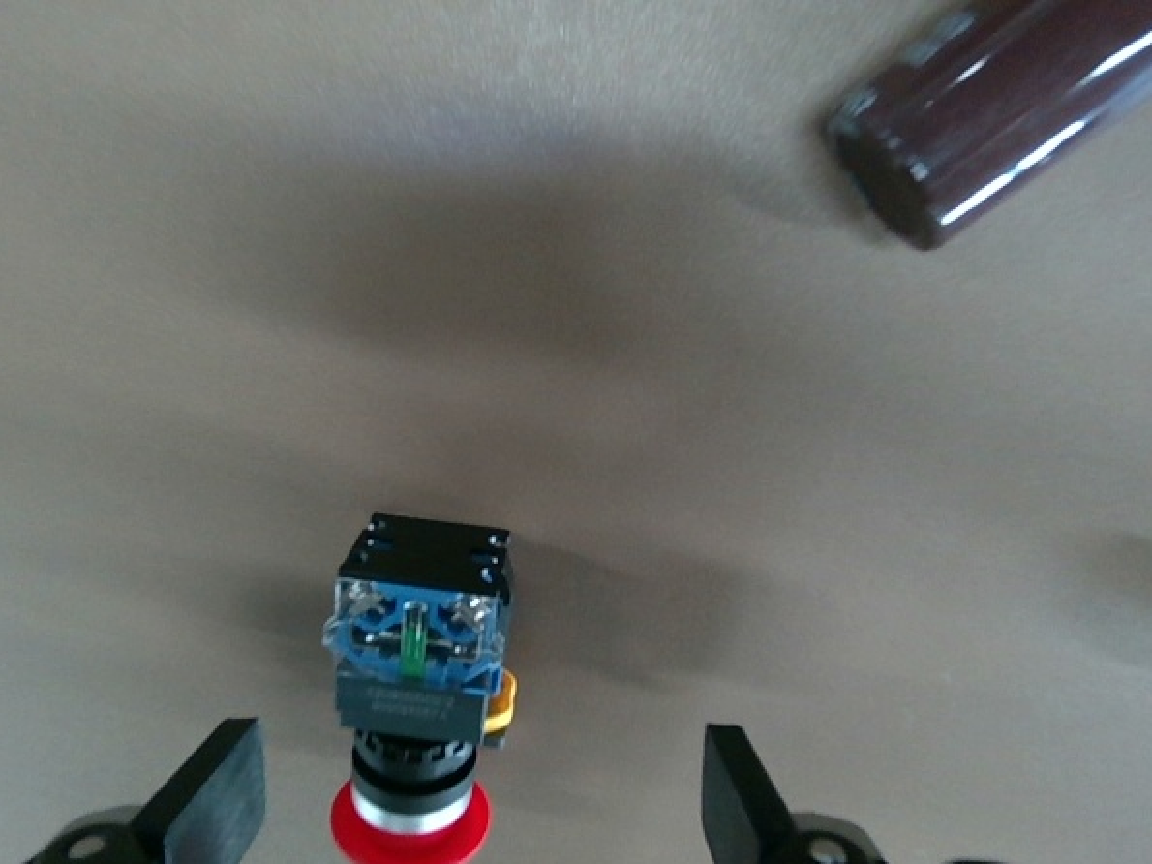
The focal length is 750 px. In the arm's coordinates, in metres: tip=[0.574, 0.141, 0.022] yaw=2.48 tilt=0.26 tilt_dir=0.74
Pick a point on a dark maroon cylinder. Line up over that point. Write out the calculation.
Dark maroon cylinder: at (1001, 92)
Spot straight below the gripper: (491, 728)
Gap right in the image: about 0.081 m
Gap up in the image: about 0.127 m
Image right, in the arm's axes = (cos(yaw), sin(yaw)) = (cos(2.48), sin(2.48)) = (-0.789, 0.614)
Image up, in the arm's axes = (-sin(yaw), cos(yaw)) = (-0.614, -0.789)
Move = gap right * image right + gap up * image up = 0.081 * (-0.789, 0.614) + 0.127 * (-0.614, -0.789) = (-0.142, -0.050) m
Target = tip + move = (0.574, 0.141) + (-0.142, -0.050) = (0.432, 0.091) m
Length of the move = sqrt((-0.142)^2 + (-0.050)^2) = 0.151 m
Lined up before the move (within 0.02 m)? 0.151 >= 0.02, so no
